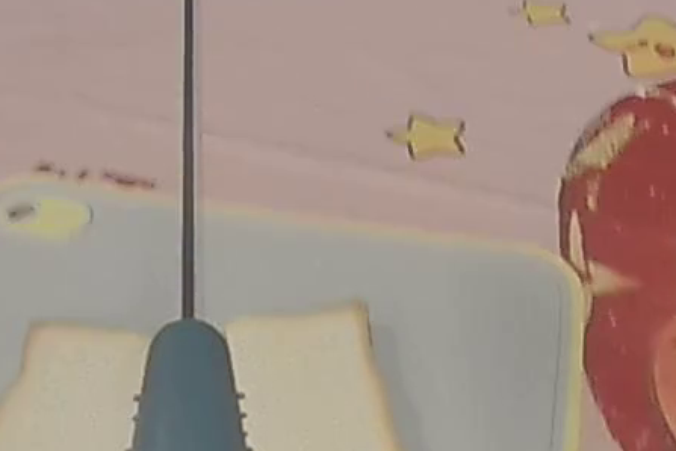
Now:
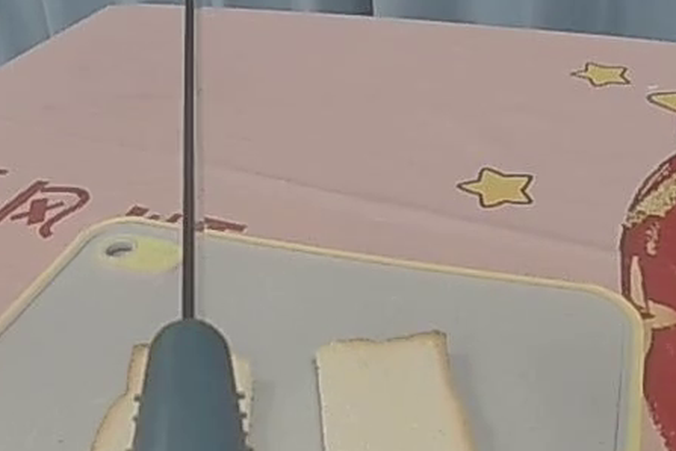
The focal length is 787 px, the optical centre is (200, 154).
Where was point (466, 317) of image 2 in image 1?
[392, 283]
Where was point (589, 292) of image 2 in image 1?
[524, 254]
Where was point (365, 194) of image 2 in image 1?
[286, 146]
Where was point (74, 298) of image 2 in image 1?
out of view
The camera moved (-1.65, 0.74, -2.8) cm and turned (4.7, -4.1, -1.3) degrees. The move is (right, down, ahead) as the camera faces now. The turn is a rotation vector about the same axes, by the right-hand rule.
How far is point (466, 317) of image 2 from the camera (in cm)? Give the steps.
In image 1: (392, 283)
Lens distortion: too large to triangulate
Estimated depth ≈ 30.0 cm
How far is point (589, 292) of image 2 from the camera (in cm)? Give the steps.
In image 1: (524, 254)
Lens distortion: too large to triangulate
Estimated depth ≈ 29.8 cm
